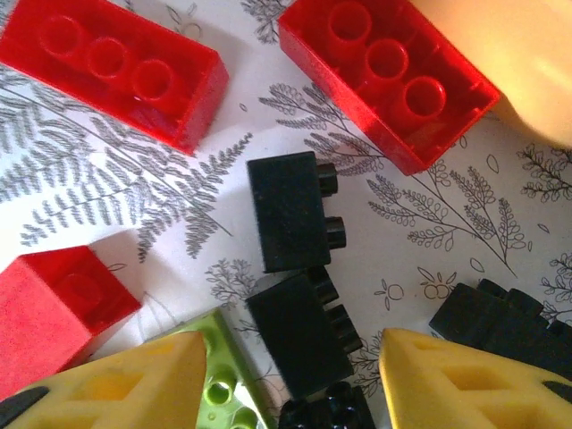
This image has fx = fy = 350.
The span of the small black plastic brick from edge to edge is 0.025 meters.
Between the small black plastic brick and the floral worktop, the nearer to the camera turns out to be the small black plastic brick.
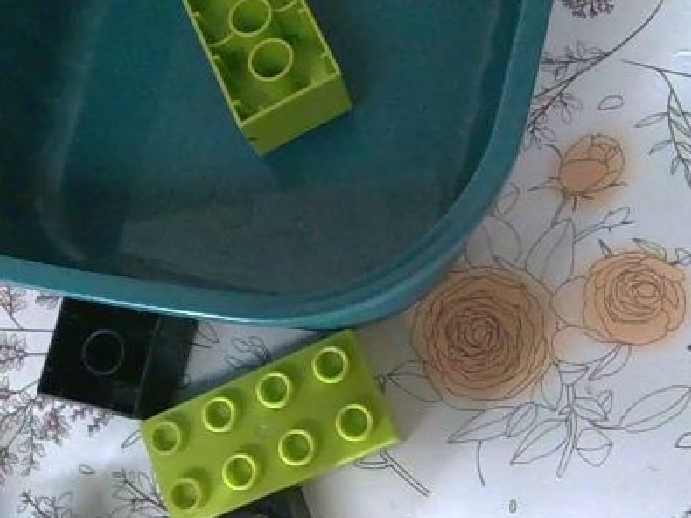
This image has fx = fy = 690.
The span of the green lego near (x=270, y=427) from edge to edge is 0.032 meters.
